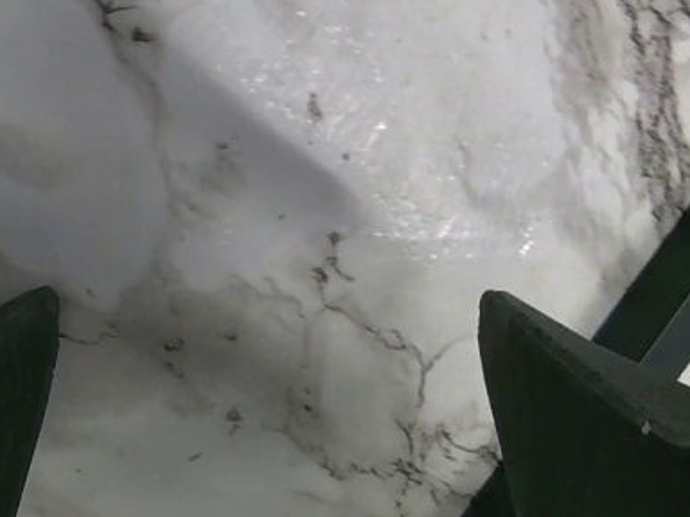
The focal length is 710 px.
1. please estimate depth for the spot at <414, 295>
The depth is 19.0 cm.
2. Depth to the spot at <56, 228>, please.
The camera is 14.4 cm from the spot at <56, 228>.
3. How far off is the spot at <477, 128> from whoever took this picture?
Depth: 17.6 cm.
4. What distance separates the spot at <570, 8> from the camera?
Roughly 17.2 cm from the viewpoint.
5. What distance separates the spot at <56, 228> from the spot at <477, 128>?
Roughly 10.2 cm.
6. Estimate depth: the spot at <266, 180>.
Its depth is about 15.9 cm.
